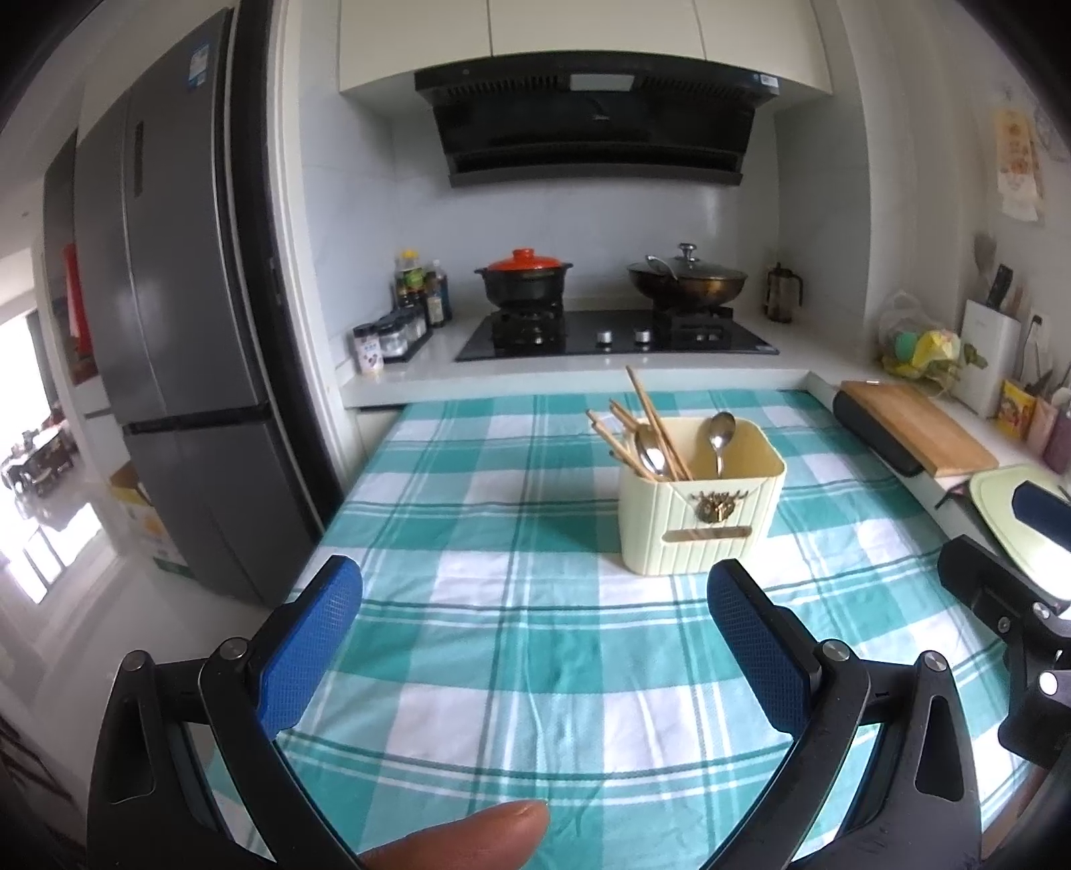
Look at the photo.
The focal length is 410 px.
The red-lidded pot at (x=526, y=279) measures 20.0 centimetres across.
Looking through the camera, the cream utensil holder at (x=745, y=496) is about 35.4 centimetres away.
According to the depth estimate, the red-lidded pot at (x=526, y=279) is 93.7 centimetres from the camera.
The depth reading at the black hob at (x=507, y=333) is 99.5 centimetres.
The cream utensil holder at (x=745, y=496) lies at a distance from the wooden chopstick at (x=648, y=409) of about 14.0 centimetres.
